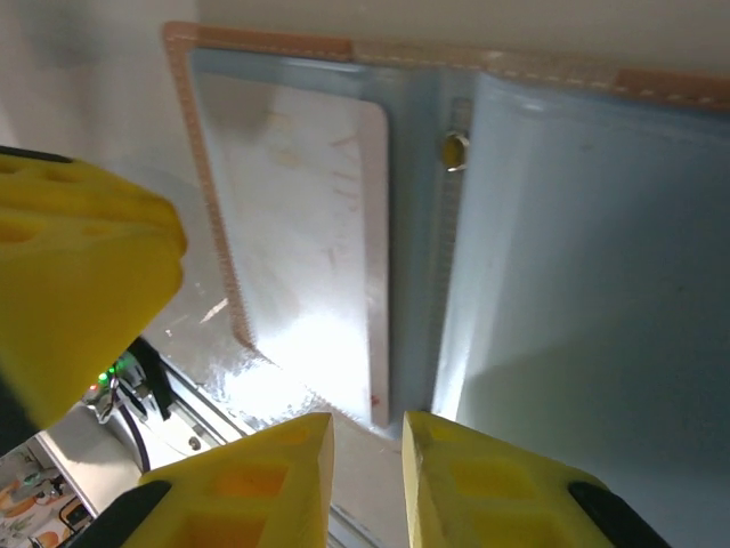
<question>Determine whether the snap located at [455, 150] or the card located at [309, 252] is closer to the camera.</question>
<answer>The snap.</answer>
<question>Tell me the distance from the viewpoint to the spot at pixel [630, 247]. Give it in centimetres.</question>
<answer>6.2 cm.</answer>
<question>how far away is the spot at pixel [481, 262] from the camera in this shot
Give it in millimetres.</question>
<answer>79 mm.</answer>
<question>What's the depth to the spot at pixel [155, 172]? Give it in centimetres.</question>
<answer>15.9 cm.</answer>
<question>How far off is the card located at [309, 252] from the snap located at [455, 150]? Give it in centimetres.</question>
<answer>4.8 cm.</answer>
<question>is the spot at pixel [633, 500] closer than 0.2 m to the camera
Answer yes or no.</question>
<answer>Yes.</answer>
